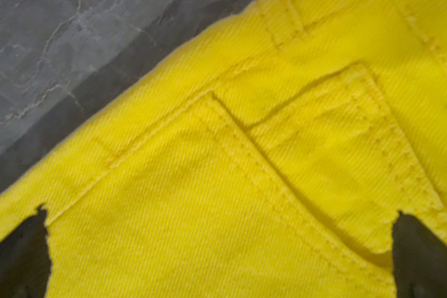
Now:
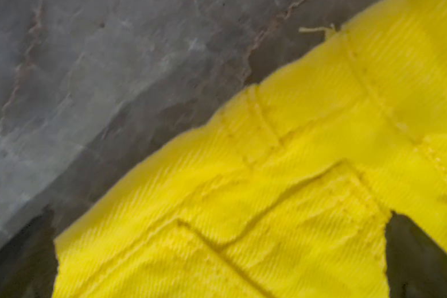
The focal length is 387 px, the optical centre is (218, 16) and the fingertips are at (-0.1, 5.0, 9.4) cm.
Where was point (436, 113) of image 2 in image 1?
[443, 7]
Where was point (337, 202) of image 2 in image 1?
[352, 99]
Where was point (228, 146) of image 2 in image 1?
[260, 24]
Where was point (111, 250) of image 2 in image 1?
[156, 113]
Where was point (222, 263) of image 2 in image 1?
[246, 140]
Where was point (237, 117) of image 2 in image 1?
[269, 1]
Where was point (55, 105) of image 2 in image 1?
out of view
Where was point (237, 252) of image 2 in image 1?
[260, 132]
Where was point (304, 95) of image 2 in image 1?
out of view
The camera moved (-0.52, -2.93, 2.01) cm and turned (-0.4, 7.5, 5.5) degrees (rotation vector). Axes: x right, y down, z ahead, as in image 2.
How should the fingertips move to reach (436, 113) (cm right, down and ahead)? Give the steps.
Same point in image 1: (443, 7)
Lens distortion: small
Corrected for the turn = (443, 7) rotated by (0.4, -7.5, -5.5) degrees = (378, -13)
Shift in y = -13 - 113 = -126 px
Pixels from centre = -13 - 16 = -29 px
Depth = (focal length * move down - pixels from centre * move ahead) / shift = (387 * (-2.93) - (-29) * 2.01) / (-126) = (-1133.91 - (-58.29)) / (-126) = -1075.62 / (-126) = 8.5 cm
Right of the camera = (x - centre x) * depth / focal length = (436 - 218) * 8.5 / 387 = 4.8 cm
Down from the camera = (y - centre y) * depth / focal length = (113 - 16) * 8.5 / 387 = 2.1 cm
Offset = (right, down, depth) - fingertips = (4.8, 2.1, 8.5) - (-0.1, 5.0, 9.4) = (4.9, -2.9, -0.9) cm
Would the fingertips close on that exact spot? no
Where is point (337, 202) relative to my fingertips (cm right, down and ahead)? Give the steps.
Same point in image 1: (352, 99)
Lens distortion: small
Corrected for the turn = (352, 99) rotated by (0.4, -7.5, -5.5) degrees = (304, 83)
Shift in y = 83 - 202 = -119 px
Pixels from centre = 83 - 16 = 67 px
Depth = (focal length * move down - pixels from centre * move ahead) / shift = (387 * (-2.93) - 67 * 2.01) / (-119) = (-1133.91 - 134.67) / (-119) = -1268.58 / (-119) = 10.7 cm
Right of the camera ~ 3.3 cm
Down from the camera ~ 4.8 cm
Offset = (right, down, depth) - fingertips = (3.3, 4.8, 10.7) - (-0.1, 5.0, 9.4) = (3.4, -0.2, 1.3) cm
Would the fingertips close on that exact spot? maybe
